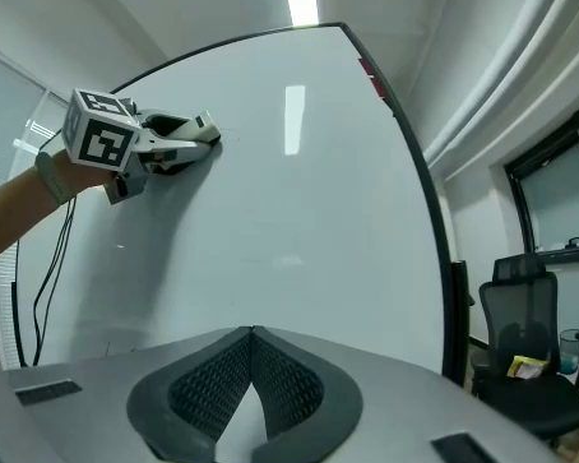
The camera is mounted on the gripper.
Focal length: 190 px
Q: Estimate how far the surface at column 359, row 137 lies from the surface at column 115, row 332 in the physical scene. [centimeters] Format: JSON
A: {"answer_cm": 52.7}
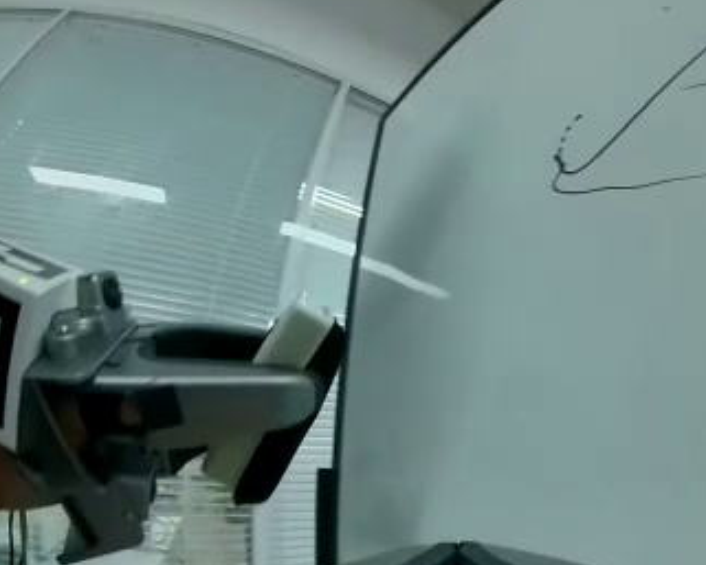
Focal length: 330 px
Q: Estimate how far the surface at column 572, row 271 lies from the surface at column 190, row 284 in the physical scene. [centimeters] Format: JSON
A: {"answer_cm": 84.1}
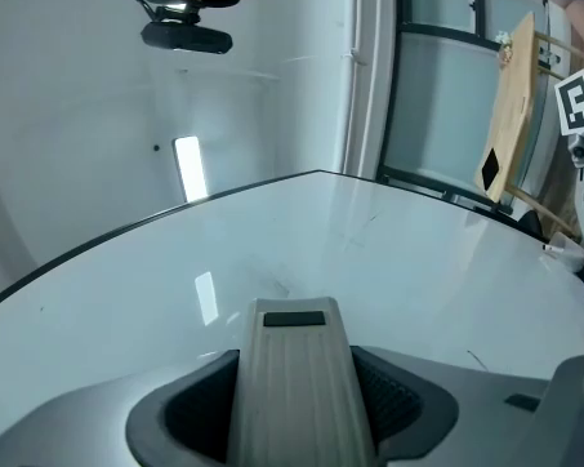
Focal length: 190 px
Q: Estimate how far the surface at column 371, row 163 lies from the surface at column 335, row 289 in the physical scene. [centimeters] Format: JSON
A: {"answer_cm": 239.9}
